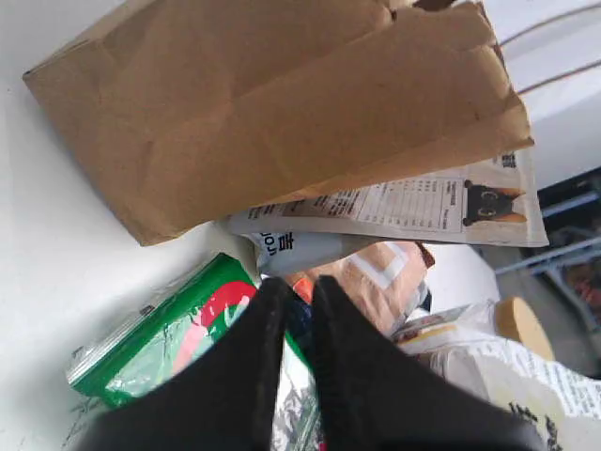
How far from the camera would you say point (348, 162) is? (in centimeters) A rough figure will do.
approx. 21cm
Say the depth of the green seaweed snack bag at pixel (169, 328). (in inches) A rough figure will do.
approx. 11in
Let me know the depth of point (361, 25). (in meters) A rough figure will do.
approx. 0.17m
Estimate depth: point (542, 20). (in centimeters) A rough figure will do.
approx. 76cm
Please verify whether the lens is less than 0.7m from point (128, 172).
yes
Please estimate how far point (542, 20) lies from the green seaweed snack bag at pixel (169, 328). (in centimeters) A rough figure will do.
approx. 77cm
